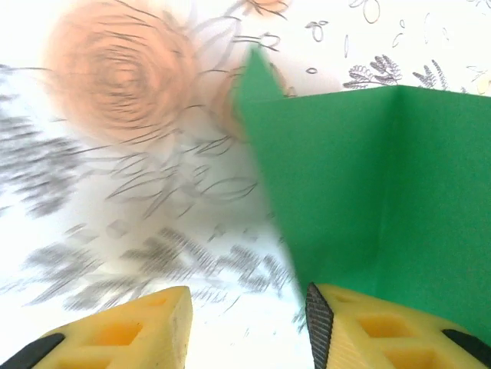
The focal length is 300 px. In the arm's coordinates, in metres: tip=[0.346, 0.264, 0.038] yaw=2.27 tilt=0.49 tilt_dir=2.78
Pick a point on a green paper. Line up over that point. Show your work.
Green paper: at (377, 173)
Going straight down, the gripper lands at: (224, 266)
Error right in the image ≈ 0.049 m
Error up in the image ≈ 0.036 m
Image right, in the arm's axes = (cos(yaw), sin(yaw)) = (cos(2.27), sin(2.27)) = (-0.644, 0.765)
Image up, in the arm's axes = (-sin(yaw), cos(yaw)) = (-0.765, -0.644)
Move = error right × image right + error up × image up = 0.049 × (-0.644, 0.765) + 0.036 × (-0.765, -0.644) = (-0.059, 0.014) m
Goal = tip + move = (0.346, 0.264) + (-0.059, 0.014) = (0.287, 0.278) m
Distance to move = √((-0.059)² + 0.014²) = 0.061 m
Lined up already (within 0.02 m)? 0.061 ≥ 0.02, so no
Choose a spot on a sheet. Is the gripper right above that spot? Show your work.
Sheet: at (133, 196)
Going straight down, the gripper lands at: (224, 266)
Error right in the image ≈ -0.030 m
Error up in the image ≈ 0.032 m
Image right, in the arm's axes = (cos(yaw), sin(yaw)) = (cos(2.27), sin(2.27)) = (-0.644, 0.765)
Image up, in the arm's axes = (-sin(yaw), cos(yaw)) = (-0.765, -0.644)
Move = error right × image right + error up × image up = -0.030 × (-0.644, 0.765) + 0.032 × (-0.765, -0.644) = (-0.005, -0.044) m
Goal = tip + move = (0.346, 0.264) + (-0.005, -0.044) = (0.341, 0.220) m
Distance to move = √((-0.005)² + (-0.044)²) = 0.044 m
Lined up (within 0.02 m)? 0.044 ≥ 0.02, so no
